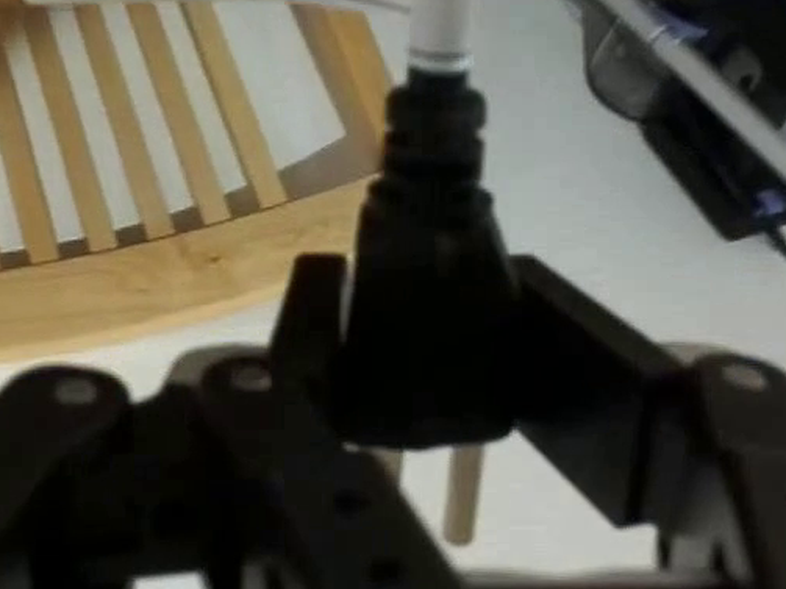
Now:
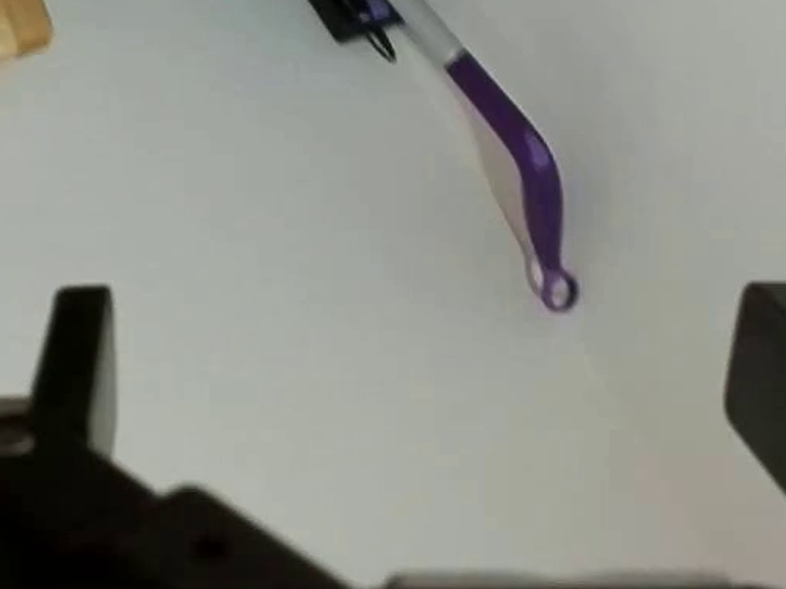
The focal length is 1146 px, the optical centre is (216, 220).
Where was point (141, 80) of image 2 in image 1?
hidden
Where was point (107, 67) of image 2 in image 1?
hidden
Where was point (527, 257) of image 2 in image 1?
out of view
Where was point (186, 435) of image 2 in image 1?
out of view
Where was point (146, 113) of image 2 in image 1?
hidden
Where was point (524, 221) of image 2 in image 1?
out of view
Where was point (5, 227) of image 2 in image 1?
hidden
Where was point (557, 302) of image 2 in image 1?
out of view
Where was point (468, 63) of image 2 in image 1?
out of view
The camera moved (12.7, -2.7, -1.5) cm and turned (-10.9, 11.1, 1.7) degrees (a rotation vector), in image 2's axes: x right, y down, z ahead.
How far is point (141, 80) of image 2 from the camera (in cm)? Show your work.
Same point in image 1: hidden, so can't triangulate
Estimated depth ≈ 98.6 cm
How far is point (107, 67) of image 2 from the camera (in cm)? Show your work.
Same point in image 1: hidden, so can't triangulate
Estimated depth ≈ 98.0 cm
